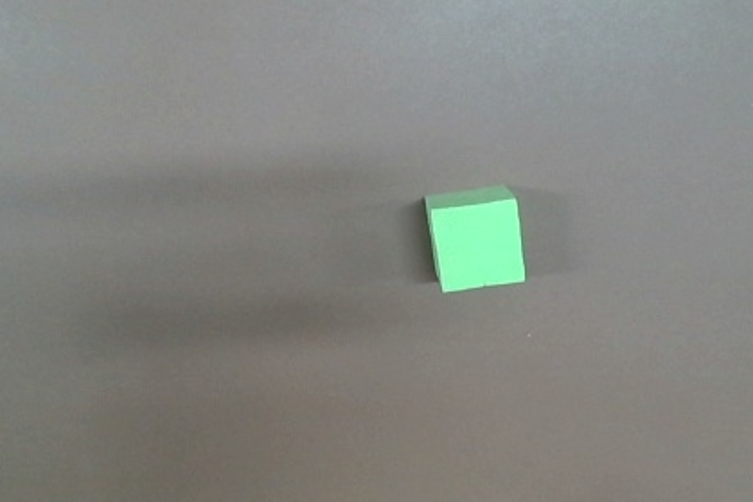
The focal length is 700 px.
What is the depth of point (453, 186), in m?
0.526
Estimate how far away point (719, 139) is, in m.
0.513
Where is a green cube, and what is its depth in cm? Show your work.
Position in the image: (475, 225)
Endpoints: (433, 245), (520, 232)
Apparent span = √((520 - 433)² + (245 - 232)²) = 88 px
Real span ≈ 6.0 cm
Distance from the camera = focal length × real span / apparent span = 700 × 6.0 / 88 = 47.7 cm
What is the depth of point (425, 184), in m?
0.526
